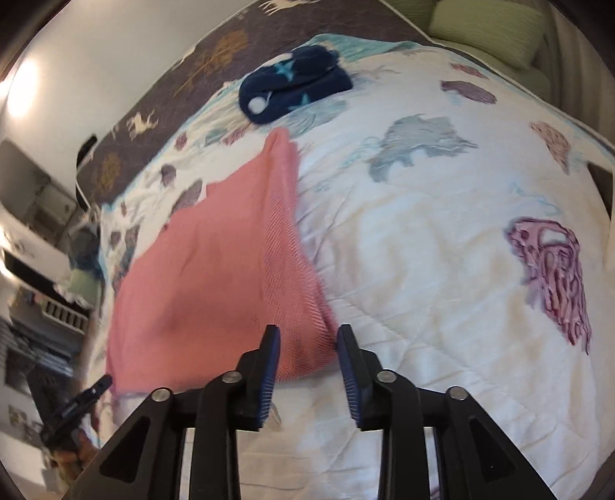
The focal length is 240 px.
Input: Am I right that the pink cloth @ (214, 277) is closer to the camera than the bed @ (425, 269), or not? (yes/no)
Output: No.
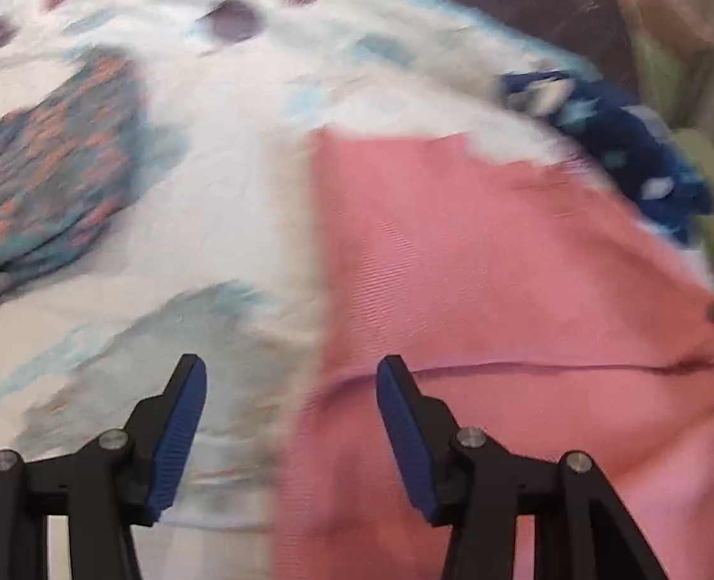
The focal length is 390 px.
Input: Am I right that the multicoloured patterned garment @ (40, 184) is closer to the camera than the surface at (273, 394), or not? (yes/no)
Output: No.
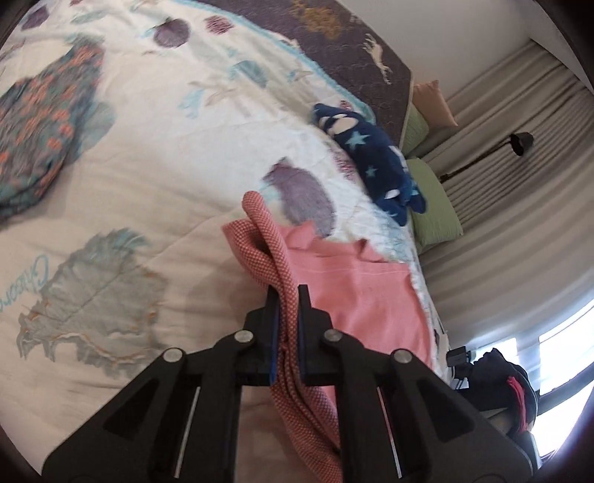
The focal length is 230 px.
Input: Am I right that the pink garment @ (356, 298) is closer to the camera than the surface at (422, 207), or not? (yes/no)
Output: Yes.
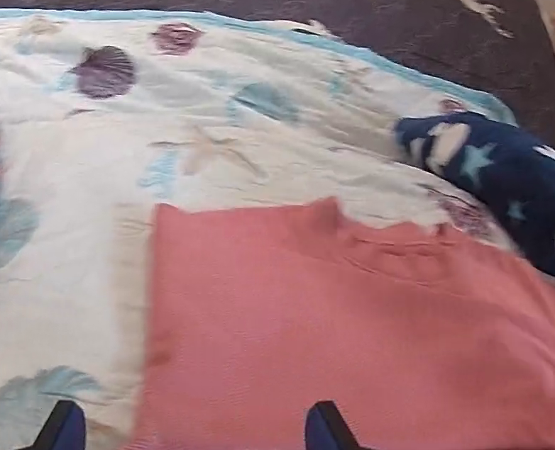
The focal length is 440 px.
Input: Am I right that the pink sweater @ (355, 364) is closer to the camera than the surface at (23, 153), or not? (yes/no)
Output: Yes.
